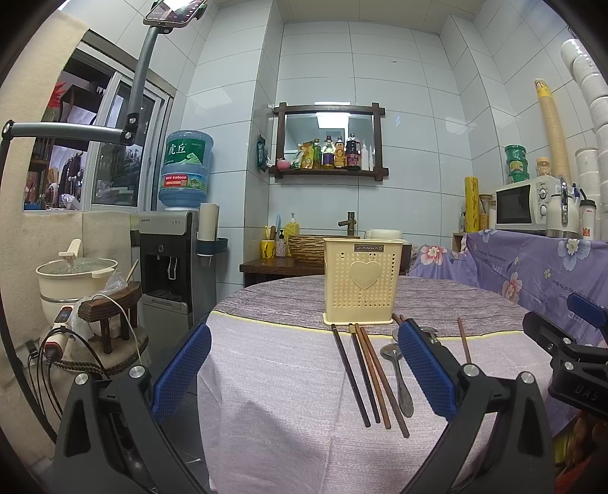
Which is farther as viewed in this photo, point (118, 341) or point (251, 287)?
point (251, 287)

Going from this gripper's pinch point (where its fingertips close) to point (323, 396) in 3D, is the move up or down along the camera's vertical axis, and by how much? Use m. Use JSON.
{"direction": "down", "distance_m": 0.113}

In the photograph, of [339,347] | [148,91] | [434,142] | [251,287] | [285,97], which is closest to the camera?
[339,347]

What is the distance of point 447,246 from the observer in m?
1.393

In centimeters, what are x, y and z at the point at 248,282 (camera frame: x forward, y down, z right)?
(119.0, 14.0, -29.2)

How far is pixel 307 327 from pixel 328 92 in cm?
165.5

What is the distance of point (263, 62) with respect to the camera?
43.57 inches

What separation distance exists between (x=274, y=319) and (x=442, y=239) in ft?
4.611

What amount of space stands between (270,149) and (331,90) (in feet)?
2.135

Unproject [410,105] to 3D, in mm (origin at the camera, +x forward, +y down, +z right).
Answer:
(1320, -1091, 769)

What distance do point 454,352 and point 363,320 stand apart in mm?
179

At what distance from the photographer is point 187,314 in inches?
36.54

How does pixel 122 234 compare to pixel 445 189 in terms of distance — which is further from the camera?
pixel 445 189

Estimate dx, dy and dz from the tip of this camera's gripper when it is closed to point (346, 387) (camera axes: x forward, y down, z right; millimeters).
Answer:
(96, 111, 47)

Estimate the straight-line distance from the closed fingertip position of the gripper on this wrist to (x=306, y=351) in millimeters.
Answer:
209

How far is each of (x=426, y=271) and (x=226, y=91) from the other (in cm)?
148.1

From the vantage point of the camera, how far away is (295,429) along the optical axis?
0.544 feet

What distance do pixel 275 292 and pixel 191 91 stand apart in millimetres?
1451

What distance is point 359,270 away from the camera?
0.394 metres

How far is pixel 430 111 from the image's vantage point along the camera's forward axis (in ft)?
4.267

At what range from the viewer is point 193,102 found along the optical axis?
112.8 cm

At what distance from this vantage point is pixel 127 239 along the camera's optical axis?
2.890 feet

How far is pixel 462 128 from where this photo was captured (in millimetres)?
1273

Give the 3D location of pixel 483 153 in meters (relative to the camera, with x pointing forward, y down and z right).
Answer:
(1.118, -0.687, 1.211)

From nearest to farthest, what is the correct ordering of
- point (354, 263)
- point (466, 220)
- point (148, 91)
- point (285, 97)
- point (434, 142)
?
point (354, 263)
point (148, 91)
point (466, 220)
point (434, 142)
point (285, 97)

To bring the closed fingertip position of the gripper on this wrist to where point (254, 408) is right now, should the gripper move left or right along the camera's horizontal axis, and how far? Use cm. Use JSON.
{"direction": "left", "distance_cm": 5.0}

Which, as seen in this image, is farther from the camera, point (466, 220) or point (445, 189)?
point (445, 189)
